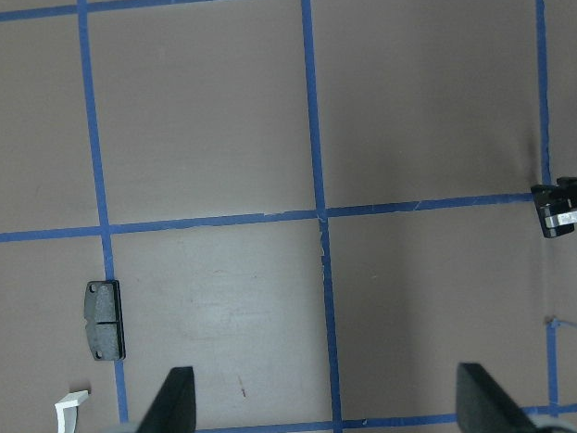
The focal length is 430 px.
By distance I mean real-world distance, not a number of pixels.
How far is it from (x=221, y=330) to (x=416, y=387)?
0.740ft

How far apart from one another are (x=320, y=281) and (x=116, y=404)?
10.71 inches

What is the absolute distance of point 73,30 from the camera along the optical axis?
1.519ft

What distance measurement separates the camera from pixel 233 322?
0.477m

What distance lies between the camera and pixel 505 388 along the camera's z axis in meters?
0.474

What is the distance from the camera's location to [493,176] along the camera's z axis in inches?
18.15

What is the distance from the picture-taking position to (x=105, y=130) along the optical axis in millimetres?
469

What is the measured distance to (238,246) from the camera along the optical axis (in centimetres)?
47.2

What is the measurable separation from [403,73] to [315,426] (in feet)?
1.311

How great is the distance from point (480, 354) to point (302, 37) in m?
0.395

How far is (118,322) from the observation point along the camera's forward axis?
473mm

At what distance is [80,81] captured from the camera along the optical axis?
46.6 centimetres

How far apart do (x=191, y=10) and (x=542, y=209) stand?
16.06 inches

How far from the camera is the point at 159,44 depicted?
46.2 cm

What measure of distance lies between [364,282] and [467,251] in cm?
11.6

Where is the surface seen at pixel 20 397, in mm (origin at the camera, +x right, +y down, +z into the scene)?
(-307, 207, 489)

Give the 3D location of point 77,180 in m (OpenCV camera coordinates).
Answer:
(-0.232, -0.040, 0.473)

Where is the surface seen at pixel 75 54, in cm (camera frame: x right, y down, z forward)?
(-23.0, -17.5, 46.5)

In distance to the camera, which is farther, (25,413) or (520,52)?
(25,413)
